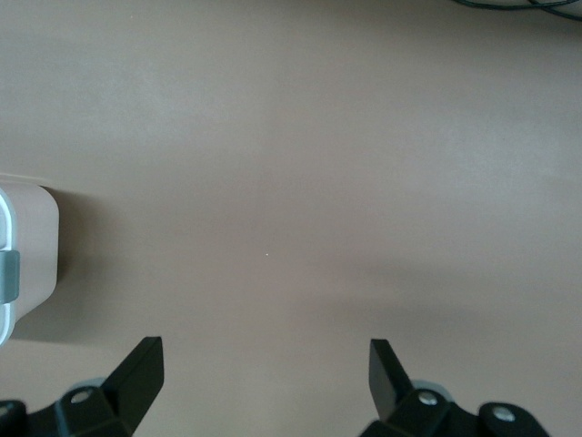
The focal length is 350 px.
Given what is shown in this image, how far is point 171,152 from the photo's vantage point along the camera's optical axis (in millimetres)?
550

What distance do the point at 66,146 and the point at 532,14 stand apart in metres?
0.75

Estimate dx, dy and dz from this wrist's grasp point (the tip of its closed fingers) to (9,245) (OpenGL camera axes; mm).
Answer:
(-333, 29, -258)

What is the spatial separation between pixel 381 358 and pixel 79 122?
0.58m

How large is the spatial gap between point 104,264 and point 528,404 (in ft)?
2.59

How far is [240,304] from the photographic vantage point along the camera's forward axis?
1.937ft

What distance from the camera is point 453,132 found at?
1.851 ft

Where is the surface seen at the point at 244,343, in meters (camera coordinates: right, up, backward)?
(-0.084, -0.212, -0.601)

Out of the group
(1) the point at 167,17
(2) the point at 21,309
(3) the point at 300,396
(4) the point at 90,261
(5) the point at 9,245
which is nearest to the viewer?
(5) the point at 9,245

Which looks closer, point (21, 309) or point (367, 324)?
point (21, 309)

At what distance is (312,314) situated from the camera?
59.8cm

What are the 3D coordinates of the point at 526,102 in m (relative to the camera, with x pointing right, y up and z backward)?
(0.377, 0.190, -0.562)

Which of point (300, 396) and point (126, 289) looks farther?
point (300, 396)

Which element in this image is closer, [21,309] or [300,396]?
[21,309]

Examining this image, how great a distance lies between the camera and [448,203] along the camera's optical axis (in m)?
0.58

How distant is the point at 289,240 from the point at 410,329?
26.3 cm

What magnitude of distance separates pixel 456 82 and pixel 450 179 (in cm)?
15.3

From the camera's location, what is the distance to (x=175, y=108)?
541 mm

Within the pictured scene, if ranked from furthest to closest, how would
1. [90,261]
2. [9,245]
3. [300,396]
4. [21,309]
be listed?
1. [300,396]
2. [90,261]
3. [21,309]
4. [9,245]

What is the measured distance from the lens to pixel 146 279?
0.58 meters

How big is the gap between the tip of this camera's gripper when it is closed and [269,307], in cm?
43.9

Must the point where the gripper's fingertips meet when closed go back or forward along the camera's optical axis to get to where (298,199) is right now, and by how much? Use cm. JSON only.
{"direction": "forward", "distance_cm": 40.6}

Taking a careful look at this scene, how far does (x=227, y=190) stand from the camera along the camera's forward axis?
562mm

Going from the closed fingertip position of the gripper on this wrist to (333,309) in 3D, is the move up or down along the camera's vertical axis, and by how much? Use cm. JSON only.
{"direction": "down", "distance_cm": 9.2}

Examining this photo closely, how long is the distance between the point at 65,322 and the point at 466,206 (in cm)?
69.7

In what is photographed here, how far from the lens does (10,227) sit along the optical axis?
419 millimetres

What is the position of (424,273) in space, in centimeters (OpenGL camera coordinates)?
(22.2, -9.1, -59.6)
